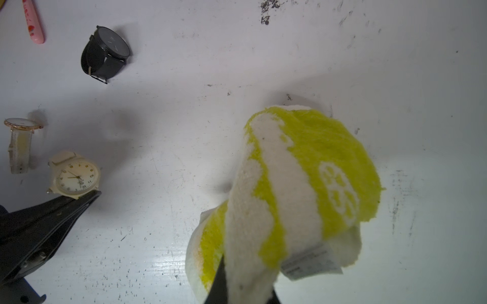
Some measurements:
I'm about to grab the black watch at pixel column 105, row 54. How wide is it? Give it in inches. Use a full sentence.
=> From the image, the width of the black watch at pixel column 105, row 54 is estimated at 2.3 in.
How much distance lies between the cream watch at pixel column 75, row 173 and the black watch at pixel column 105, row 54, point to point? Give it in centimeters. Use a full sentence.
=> The vector from the cream watch at pixel column 75, row 173 to the black watch at pixel column 105, row 54 has a length of 15.2 cm.
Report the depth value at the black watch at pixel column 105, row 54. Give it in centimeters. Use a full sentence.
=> Looking through the camera, the black watch at pixel column 105, row 54 is about 21.6 cm away.
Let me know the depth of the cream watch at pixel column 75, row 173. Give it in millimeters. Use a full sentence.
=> The z-distance from the camera to the cream watch at pixel column 75, row 173 is 148 mm.
